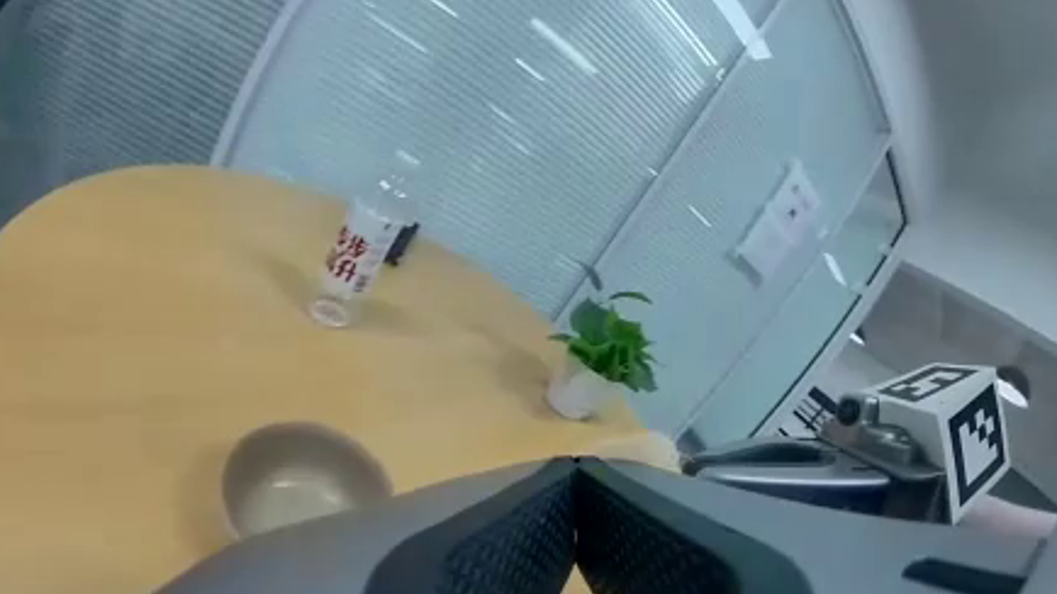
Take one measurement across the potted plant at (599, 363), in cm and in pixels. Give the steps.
Actual size ≈ 17.0 cm
Edge pixels: (594, 300), (603, 402)
Size in the image = √((603 − 594)² + (402 − 300)²) = 102 px
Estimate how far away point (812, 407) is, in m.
2.15
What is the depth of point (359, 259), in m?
0.39
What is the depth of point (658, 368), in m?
1.50
